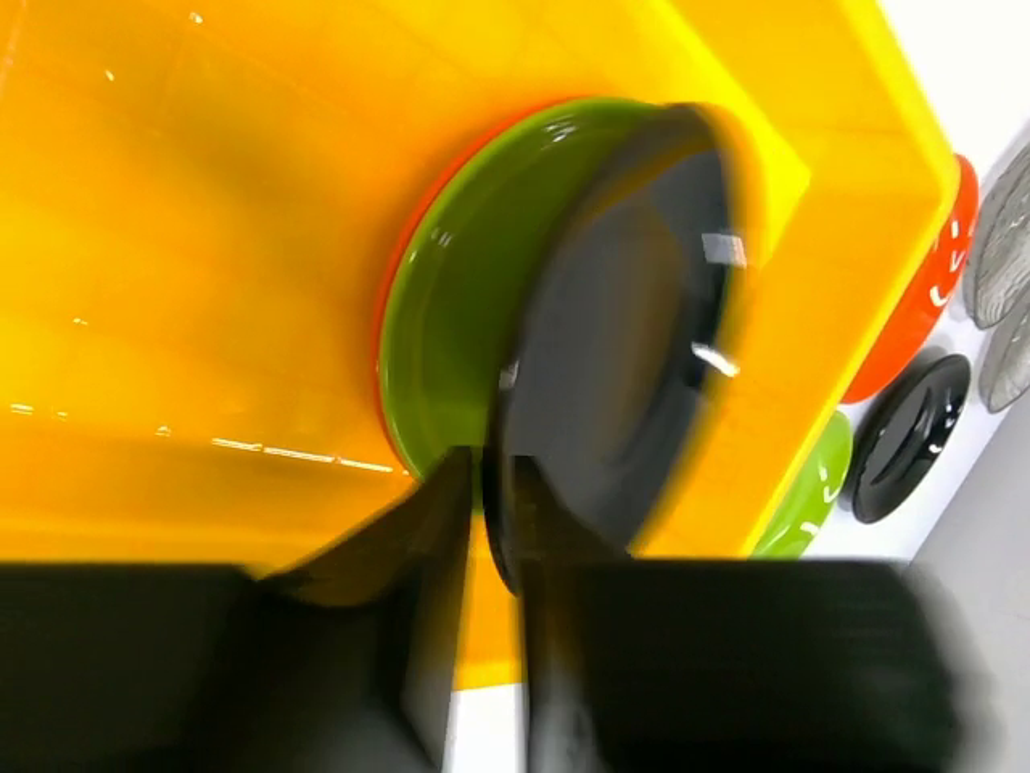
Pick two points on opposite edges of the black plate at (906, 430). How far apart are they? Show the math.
Physical size ≈ 14.1 cm
Edges: (855, 516), (952, 354)
Size in pixels = √((952 - 855)² + (516 - 354)²) = 189 px
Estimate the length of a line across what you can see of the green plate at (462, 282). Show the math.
Physical size ≈ 11.2 cm
Edges: (392, 441), (574, 100)
Size in pixels = √((574 - 392)² + (441 - 100)²) = 387 px
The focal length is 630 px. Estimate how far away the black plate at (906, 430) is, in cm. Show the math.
Depth = focal length × physical size / size in pixels = 630 × 14.1 / 189 = 47.0 cm
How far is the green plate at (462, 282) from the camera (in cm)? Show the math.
Depth = focal length × physical size / size in pixels = 630 × 11.2 / 387 = 18.2 cm
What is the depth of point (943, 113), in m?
0.344
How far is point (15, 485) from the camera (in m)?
0.158
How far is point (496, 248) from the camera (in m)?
0.184
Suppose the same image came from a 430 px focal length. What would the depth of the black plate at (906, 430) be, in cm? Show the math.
Depth = focal length × physical size / size in pixels = 430 × 14.1 / 189 = 32.1 cm
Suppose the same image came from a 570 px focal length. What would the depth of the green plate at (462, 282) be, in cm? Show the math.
Depth = focal length × physical size / size in pixels = 570 × 11.2 / 387 = 16.5 cm
